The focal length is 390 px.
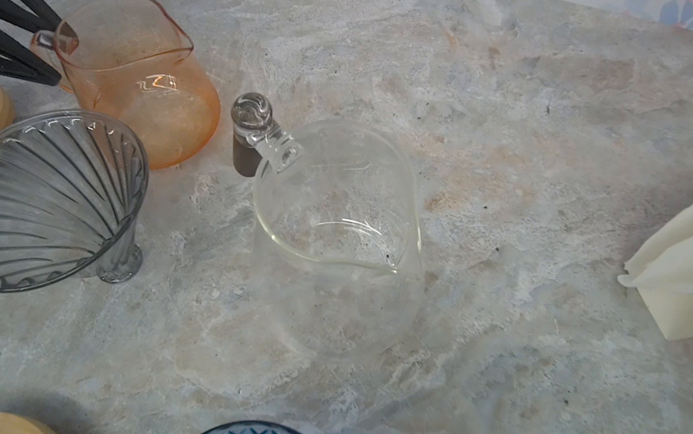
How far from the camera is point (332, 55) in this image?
0.390 m

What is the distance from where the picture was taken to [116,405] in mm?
230

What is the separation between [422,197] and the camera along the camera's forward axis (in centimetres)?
30.9

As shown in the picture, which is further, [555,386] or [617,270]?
[617,270]

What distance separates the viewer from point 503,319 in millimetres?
261

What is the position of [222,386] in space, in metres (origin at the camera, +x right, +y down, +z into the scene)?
(-0.079, 0.101, 0.237)

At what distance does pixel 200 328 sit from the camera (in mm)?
256

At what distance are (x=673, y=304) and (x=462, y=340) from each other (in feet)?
0.463

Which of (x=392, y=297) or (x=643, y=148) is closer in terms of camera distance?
(x=392, y=297)

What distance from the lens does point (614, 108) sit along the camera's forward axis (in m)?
0.359

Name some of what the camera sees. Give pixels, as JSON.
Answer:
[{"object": "orange glass jug", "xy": [156, 84]}]

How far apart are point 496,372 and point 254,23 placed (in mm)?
380

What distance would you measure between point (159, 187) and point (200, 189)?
0.033 m

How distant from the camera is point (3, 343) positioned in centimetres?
24.9

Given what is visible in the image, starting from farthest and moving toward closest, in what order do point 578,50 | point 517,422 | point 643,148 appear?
point 578,50 > point 643,148 > point 517,422

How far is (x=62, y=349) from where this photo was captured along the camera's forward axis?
247mm

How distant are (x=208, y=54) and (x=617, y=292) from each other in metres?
0.401

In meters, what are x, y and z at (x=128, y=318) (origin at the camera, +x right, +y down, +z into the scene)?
(-0.150, 0.066, 0.258)
